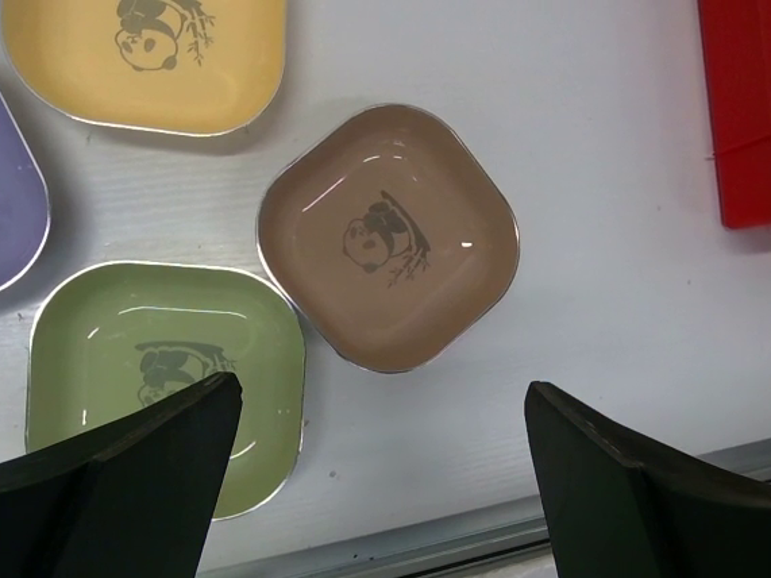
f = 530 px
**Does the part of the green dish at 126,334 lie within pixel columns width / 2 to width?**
no

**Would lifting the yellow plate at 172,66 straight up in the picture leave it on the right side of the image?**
no

